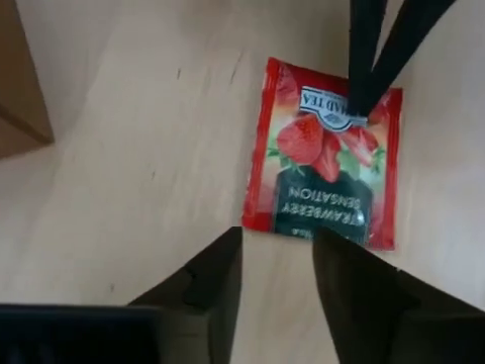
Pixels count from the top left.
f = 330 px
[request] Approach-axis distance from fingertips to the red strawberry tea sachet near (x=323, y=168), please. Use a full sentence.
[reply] In the gripper's forward direction, the gap from the tips to the red strawberry tea sachet near (x=323, y=168) measures 38 mm.
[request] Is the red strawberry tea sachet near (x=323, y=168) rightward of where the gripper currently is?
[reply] Yes.
